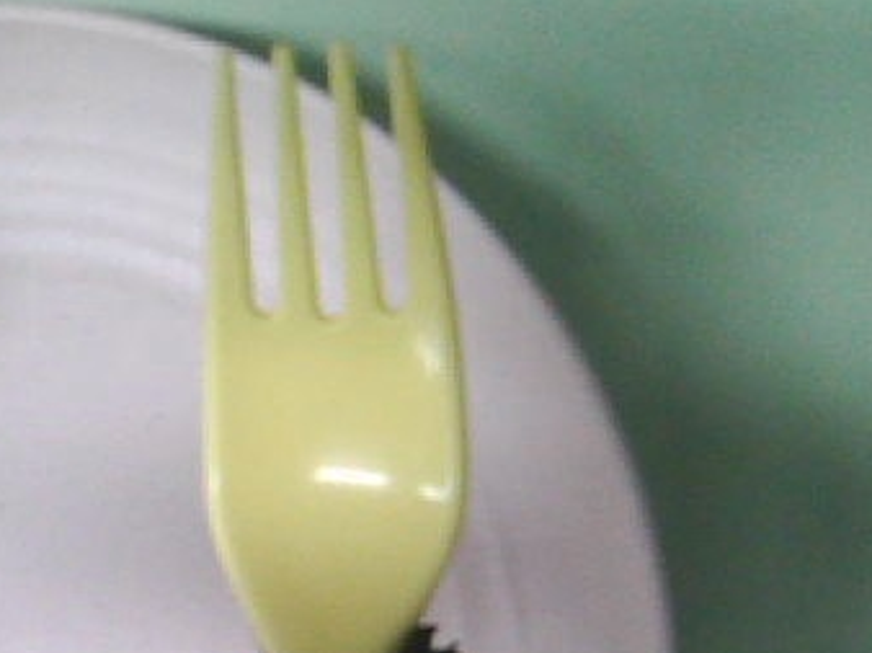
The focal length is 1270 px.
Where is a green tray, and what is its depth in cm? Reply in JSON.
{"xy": [811, 153], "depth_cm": 22.2}
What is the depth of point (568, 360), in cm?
20.7
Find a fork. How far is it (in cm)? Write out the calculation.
Location: (334, 411)
Edge pixels: (220, 554), (450, 554)
Size in the image = 450 - 220 = 230 px
True size ~ 2.1 cm
Distance from the camera = focal length * true size / size in the image = 1270 * 2.1 / 230 = 11.6 cm
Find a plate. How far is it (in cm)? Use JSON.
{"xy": [1, 597], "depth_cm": 22.7}
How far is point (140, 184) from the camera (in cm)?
22.7
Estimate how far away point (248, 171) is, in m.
0.217
